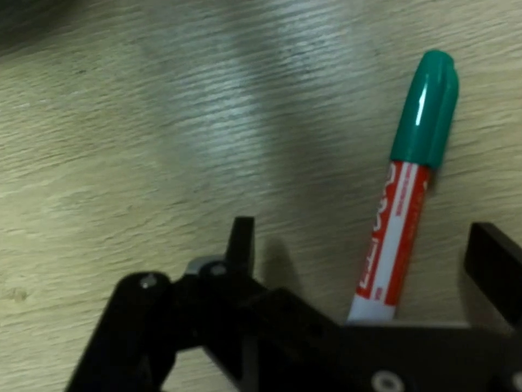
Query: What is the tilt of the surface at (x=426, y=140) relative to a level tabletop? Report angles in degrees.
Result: 9°
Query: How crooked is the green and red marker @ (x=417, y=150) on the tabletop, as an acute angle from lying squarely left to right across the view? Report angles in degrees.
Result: 76°
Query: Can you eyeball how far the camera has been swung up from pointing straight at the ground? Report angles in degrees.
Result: 9°
